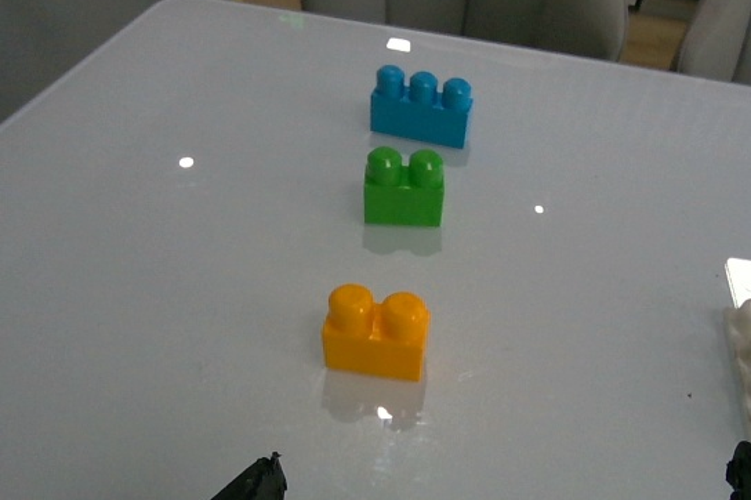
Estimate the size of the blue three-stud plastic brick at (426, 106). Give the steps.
Real size: about 9.6 cm
Endpoints: (371, 96), (470, 115)
Apparent size = sqrt((470 - 371)^2 + (115 - 96)^2) = 101 px
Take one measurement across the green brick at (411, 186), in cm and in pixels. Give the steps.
Real size: about 6.1 cm
Endpoints: (364, 185), (443, 188)
Apparent size = sqrt((443 - 364)^2 + (188 - 185)^2) = 79 px
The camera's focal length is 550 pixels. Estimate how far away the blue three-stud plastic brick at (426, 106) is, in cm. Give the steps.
Distance = focal length * real size / apparent size = 550 * 9.6 / 101 = 52.3 cm
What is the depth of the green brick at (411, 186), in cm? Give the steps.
Distance = focal length * real size / apparent size = 550 * 6.1 / 79 = 42.5 cm
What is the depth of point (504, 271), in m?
0.44
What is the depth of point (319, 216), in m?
0.46
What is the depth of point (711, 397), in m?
0.38
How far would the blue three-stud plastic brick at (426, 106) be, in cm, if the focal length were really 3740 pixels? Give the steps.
Distance = focal length * real size / apparent size = 3740 * 9.6 / 101 = 355.5 cm
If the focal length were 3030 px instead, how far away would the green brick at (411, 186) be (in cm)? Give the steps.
Distance = focal length * real size / apparent size = 3030 * 6.1 / 79 = 234.0 cm
